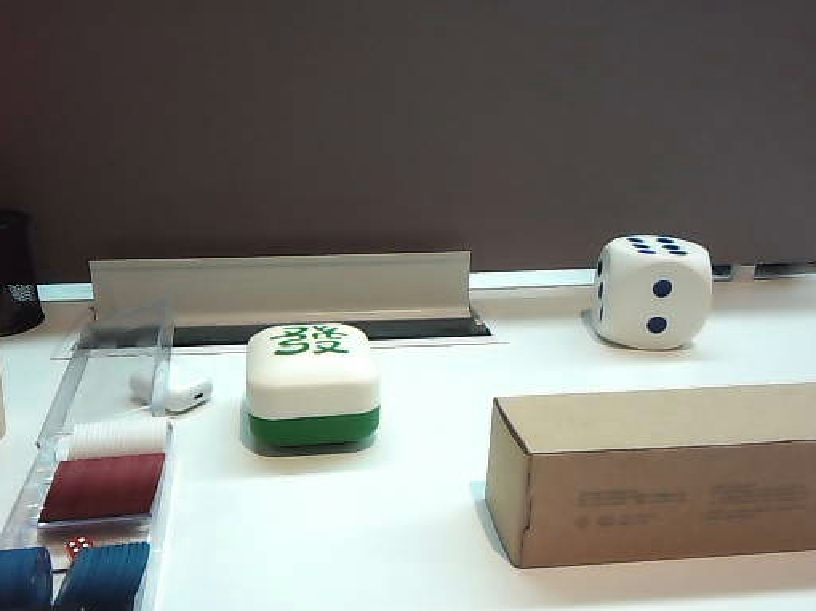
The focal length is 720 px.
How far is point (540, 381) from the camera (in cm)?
57.3
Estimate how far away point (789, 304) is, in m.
0.730
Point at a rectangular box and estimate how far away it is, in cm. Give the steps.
Location: (719, 471)
Edge pixels: (668, 391), (676, 557)
Size in pixels = √((676 − 668)² + (557 − 391)²) = 166 px
Physical size ≈ 8.8 cm
Distance = focal length × physical size ÷ size in pixels = 720 × 8.8 ÷ 166 = 38.2 cm
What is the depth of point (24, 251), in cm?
66.6
